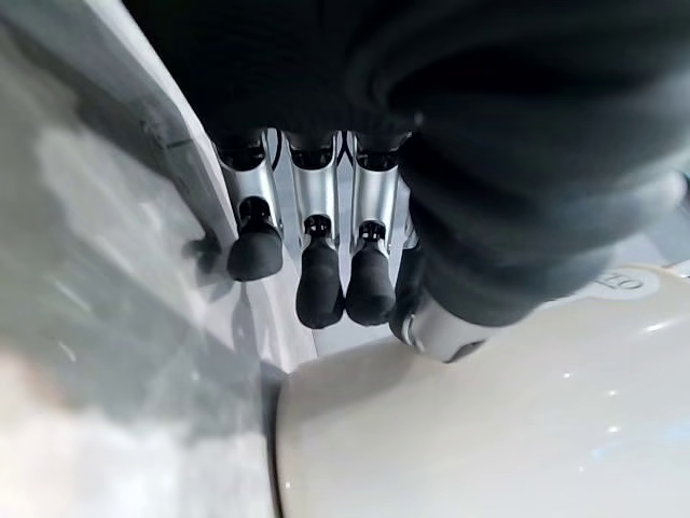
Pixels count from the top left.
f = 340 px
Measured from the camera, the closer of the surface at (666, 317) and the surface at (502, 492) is the surface at (502, 492).
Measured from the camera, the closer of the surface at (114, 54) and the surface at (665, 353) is the surface at (114, 54).
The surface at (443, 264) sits 0.067 m from the camera.
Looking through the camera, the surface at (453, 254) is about 0.063 m away.
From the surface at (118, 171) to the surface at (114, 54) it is 0.025 m.
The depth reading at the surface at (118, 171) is 0.068 m.
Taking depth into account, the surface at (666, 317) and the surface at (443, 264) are 0.121 m apart.
